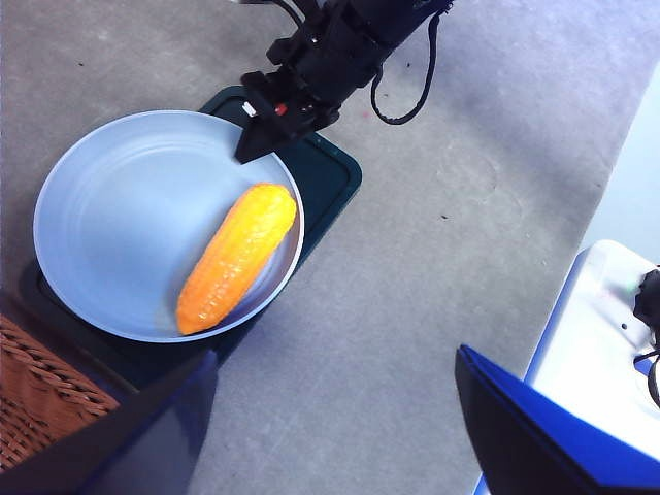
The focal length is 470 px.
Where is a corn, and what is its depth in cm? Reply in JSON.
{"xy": [258, 222], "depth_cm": 35.6}
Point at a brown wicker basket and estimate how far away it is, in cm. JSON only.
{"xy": [48, 401], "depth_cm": 29.3}
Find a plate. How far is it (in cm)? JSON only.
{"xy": [134, 201], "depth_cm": 39.2}
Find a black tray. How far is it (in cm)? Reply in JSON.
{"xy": [326, 174], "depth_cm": 44.5}
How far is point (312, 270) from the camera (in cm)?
40.7
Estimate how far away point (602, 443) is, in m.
0.076
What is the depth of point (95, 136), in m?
0.375
